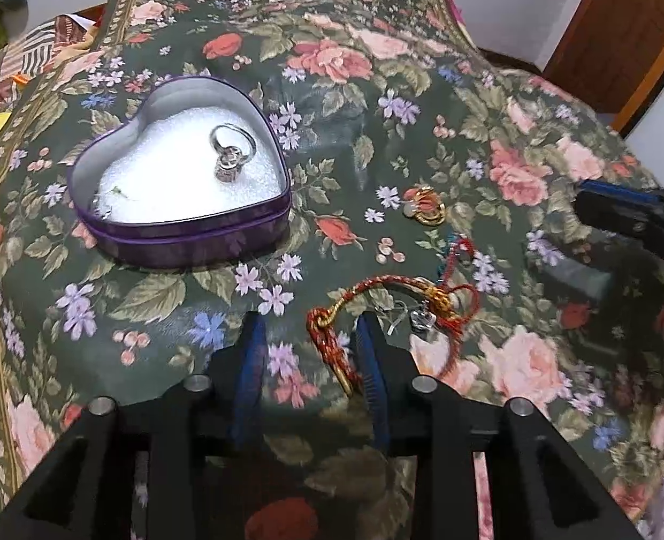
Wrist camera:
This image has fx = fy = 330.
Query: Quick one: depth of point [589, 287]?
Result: Approximately 16 cm
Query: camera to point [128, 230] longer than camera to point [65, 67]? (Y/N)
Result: N
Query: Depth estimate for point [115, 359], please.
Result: Approximately 10 cm
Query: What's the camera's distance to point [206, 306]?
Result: Approximately 13 cm
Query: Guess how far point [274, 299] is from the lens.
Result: Approximately 14 cm
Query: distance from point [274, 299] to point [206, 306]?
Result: Approximately 3 cm
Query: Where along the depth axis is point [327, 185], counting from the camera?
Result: Approximately 17 cm
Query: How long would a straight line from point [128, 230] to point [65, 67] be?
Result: Approximately 23 cm
